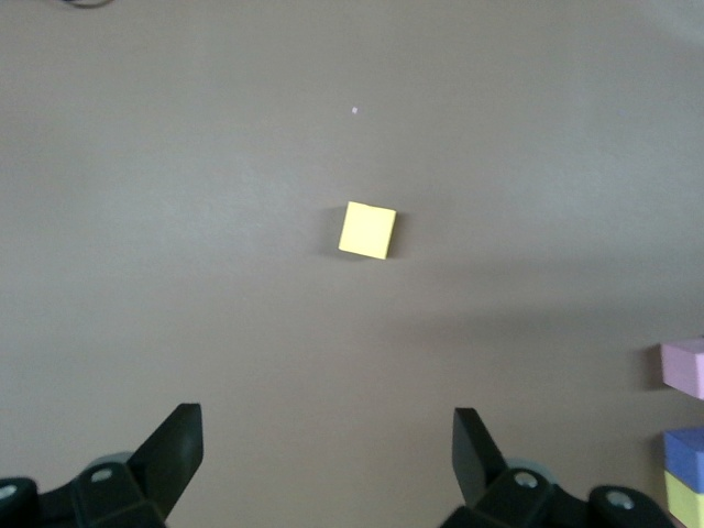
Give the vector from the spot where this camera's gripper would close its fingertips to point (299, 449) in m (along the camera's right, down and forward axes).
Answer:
(-0.072, 0.205, 0.466)

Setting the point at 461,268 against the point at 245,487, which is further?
the point at 245,487

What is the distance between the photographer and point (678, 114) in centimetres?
57.1

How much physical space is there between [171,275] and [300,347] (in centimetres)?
21.4

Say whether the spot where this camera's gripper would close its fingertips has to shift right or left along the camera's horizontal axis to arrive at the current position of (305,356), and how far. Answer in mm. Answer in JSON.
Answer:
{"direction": "left", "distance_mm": 62}

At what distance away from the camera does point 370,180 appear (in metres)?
0.593

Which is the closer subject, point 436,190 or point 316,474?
point 436,190

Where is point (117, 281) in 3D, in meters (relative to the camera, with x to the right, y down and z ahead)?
(-0.348, 0.018, 0.618)

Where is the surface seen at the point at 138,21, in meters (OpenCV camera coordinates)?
(-0.302, -0.343, 0.586)

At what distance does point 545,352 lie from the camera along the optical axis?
605 millimetres

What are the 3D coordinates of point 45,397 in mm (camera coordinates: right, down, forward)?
(-467, 194, 637)

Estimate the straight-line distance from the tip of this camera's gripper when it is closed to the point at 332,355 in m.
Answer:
0.457

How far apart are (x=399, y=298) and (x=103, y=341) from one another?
0.441 meters

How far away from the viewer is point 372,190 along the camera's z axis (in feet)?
1.950

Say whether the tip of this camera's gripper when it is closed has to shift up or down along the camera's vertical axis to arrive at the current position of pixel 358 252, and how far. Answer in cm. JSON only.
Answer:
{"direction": "up", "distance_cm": 8.3}

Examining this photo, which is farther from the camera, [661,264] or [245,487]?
[245,487]

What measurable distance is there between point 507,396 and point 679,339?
25.4 cm

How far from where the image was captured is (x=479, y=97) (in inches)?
22.79

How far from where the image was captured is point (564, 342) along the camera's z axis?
603 millimetres

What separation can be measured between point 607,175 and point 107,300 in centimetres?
73.3

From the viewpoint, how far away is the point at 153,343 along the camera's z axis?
0.624m

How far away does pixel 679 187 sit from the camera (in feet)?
1.901

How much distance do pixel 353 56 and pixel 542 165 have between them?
299mm

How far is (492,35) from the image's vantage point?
57.2 centimetres

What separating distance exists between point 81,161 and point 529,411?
0.738m
